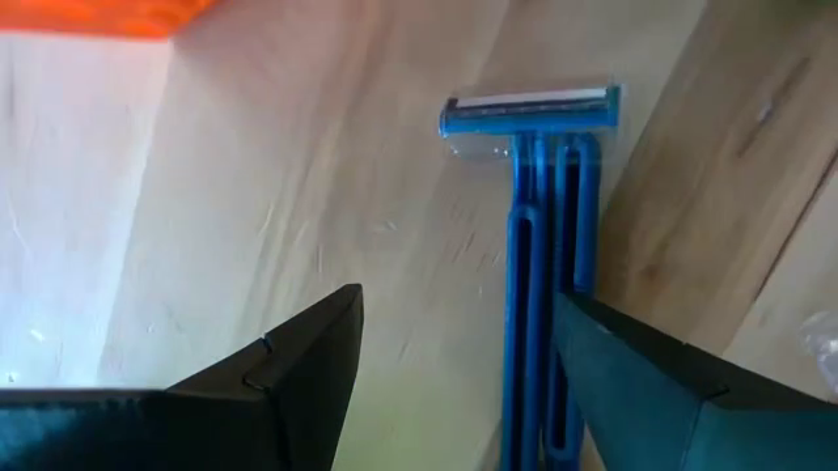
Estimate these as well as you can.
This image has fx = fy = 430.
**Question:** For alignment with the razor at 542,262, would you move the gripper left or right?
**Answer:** right

